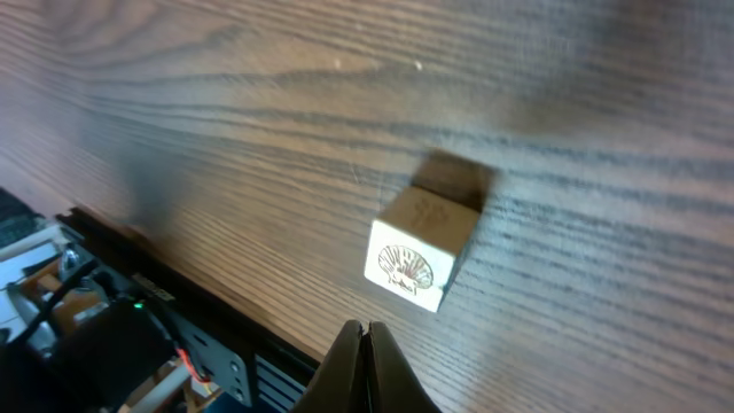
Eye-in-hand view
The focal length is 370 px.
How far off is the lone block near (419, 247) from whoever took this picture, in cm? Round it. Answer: The depth of the lone block near (419, 247) is 12 centimetres.
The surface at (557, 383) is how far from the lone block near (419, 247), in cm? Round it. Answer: The lone block near (419, 247) and the surface at (557, 383) sit about 10 centimetres from each other.
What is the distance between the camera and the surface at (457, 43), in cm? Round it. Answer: The distance between the lens and the surface at (457, 43) is 12 centimetres.
